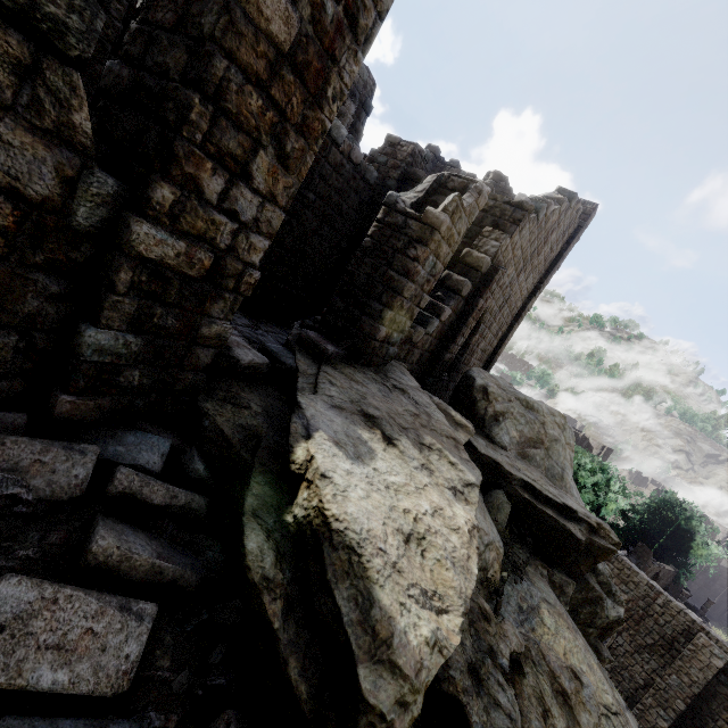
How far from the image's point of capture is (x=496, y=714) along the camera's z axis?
13.3ft

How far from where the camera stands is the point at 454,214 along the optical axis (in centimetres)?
681

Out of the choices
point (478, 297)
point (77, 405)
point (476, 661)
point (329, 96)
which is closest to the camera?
point (77, 405)

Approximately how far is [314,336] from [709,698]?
27233mm

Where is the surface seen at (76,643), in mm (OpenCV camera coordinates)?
(-1698, 1651, 2152)

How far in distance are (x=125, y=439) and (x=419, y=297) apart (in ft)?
18.8

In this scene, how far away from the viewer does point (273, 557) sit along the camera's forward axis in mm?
2783

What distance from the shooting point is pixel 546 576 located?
9258 millimetres

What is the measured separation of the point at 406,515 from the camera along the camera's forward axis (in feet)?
11.8

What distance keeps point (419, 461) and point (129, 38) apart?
5.28 m

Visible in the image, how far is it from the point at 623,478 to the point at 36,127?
47.1 m

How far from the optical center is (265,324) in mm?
11141

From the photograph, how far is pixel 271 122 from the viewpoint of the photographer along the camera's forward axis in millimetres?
3188

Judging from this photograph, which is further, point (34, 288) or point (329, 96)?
point (329, 96)

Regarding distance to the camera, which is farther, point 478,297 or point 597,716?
point 478,297

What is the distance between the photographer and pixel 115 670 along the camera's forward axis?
7.30 feet

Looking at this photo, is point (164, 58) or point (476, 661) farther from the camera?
point (476, 661)

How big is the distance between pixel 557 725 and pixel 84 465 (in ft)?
19.3

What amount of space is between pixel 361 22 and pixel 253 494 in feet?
14.6

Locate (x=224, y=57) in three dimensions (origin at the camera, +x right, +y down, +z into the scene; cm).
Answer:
(-102, -224, 266)

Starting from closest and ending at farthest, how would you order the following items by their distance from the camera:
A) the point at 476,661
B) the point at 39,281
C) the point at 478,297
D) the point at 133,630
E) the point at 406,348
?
the point at 133,630 → the point at 39,281 → the point at 476,661 → the point at 406,348 → the point at 478,297

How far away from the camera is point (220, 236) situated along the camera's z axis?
340 cm

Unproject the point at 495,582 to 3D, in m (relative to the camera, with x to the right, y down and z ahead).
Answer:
(2.48, 4.14, 6.88)
